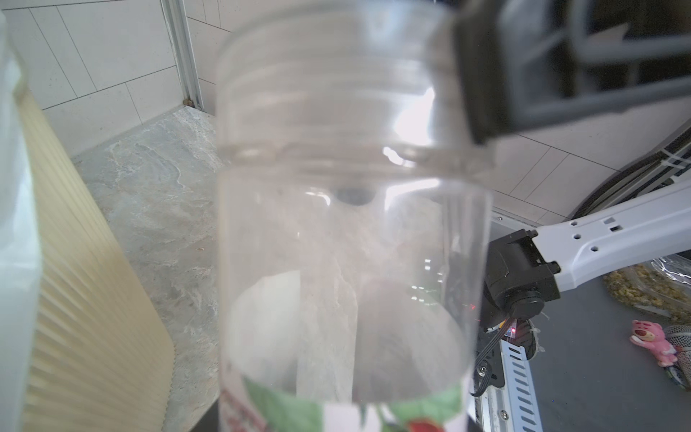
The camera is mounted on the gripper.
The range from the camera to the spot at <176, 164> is 48 centimetres.
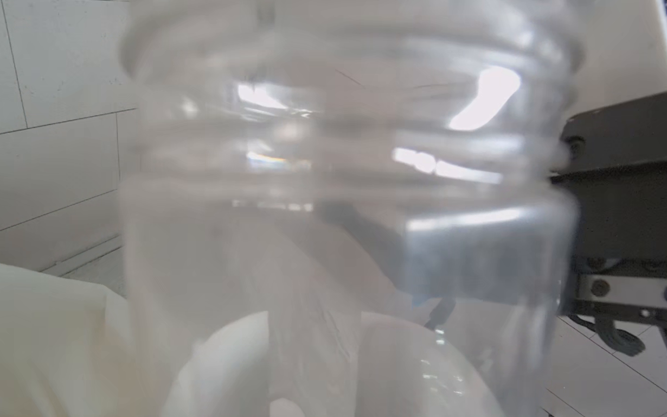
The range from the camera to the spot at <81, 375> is 19 centimetres.
